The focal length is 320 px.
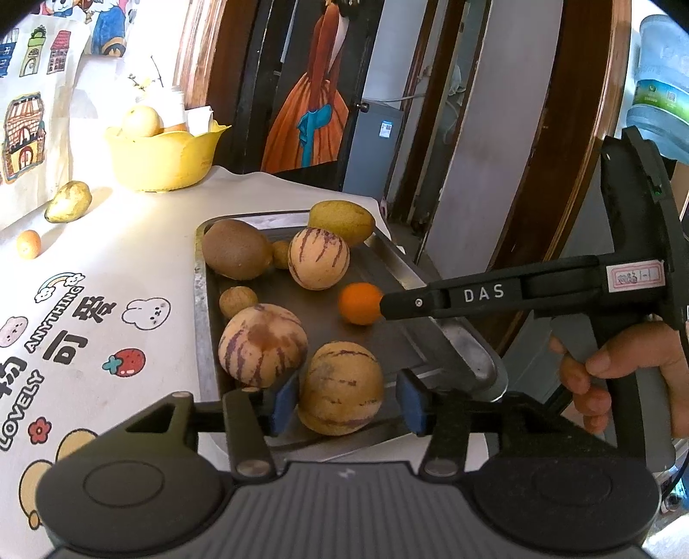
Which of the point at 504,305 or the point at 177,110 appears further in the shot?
the point at 177,110

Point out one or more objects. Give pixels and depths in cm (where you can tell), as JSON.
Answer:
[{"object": "small brown fruit", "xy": [238, 301]}, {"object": "yellow-green fruit", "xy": [342, 222], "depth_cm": 30.8}, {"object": "big brown fruit", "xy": [237, 255], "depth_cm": 24.7}, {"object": "counter", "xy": [128, 240], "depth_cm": 28.7}, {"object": "yellow pear", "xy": [69, 201]}, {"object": "striped melon", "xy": [340, 388], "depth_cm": 14.1}]

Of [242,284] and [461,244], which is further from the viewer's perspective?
[461,244]

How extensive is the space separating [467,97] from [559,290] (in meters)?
1.655

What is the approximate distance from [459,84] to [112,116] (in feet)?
7.452

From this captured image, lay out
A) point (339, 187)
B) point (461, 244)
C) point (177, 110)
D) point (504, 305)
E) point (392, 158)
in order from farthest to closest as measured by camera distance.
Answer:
point (392, 158), point (339, 187), point (461, 244), point (177, 110), point (504, 305)

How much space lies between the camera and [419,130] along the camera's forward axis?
210.3 cm

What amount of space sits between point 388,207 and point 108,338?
2401 millimetres

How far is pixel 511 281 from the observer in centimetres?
12.4

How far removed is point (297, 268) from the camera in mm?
255

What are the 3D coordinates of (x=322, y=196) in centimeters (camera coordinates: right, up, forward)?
(-4.2, 17.2, 51.9)

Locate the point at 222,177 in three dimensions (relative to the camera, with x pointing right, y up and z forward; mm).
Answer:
(-224, 217, 512)

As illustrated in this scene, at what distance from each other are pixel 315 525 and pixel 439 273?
5.202 ft

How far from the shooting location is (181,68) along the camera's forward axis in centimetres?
41.1

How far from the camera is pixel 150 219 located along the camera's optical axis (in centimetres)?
33.4

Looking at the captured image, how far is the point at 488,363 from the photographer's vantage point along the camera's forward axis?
8.48 inches

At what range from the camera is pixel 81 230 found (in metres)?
0.282

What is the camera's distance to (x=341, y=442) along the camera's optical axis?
0.489ft
